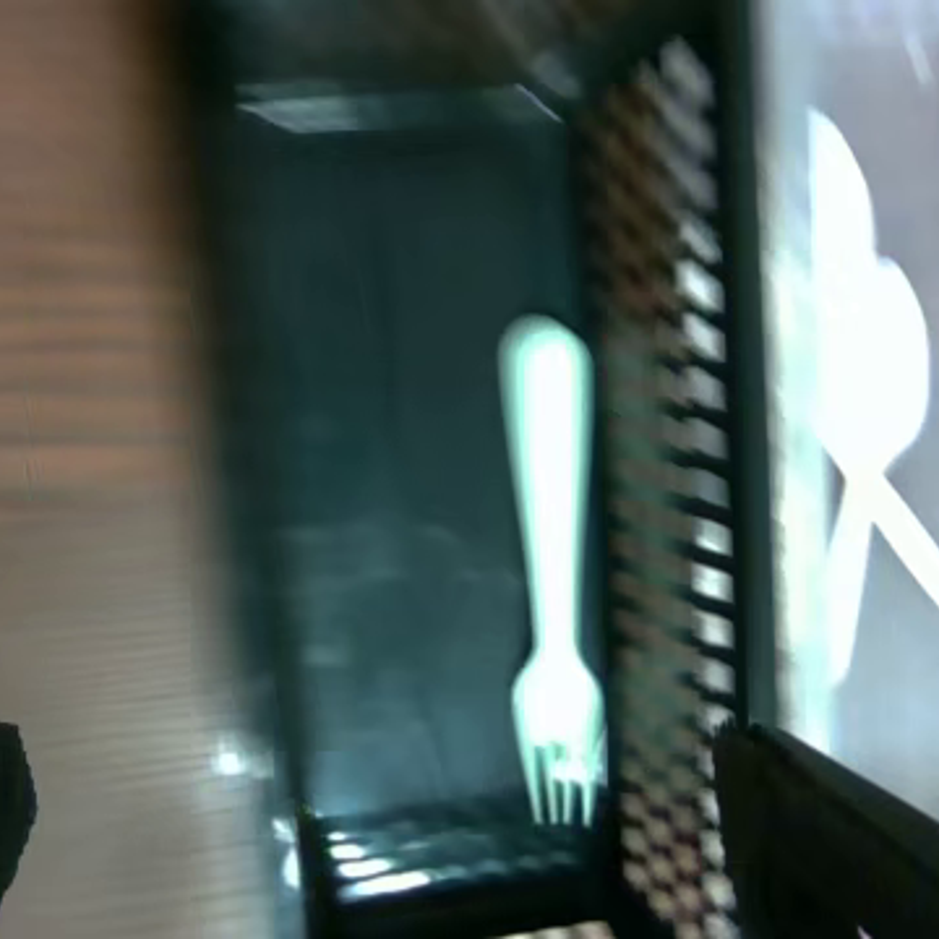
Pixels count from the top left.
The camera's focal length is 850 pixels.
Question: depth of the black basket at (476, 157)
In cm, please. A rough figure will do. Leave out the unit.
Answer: 26

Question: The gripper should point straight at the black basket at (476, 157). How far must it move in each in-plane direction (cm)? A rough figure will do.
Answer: right 3, up 4

